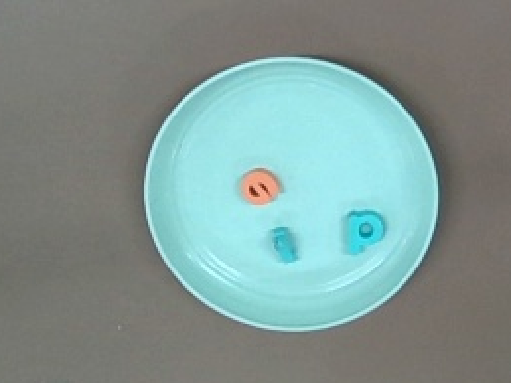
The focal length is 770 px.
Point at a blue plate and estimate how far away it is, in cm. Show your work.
Pixel: (308, 259)
Edges: (145, 194), (437, 194)
Size in pixels = 437 - 145 = 292 px
Real size ≈ 19.8 cm
Distance from the camera = focal length * real size / size in pixels = 770 * 19.8 / 292 = 52.2 cm
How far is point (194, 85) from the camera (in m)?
0.519
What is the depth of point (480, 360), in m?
0.580
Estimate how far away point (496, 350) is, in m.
0.578
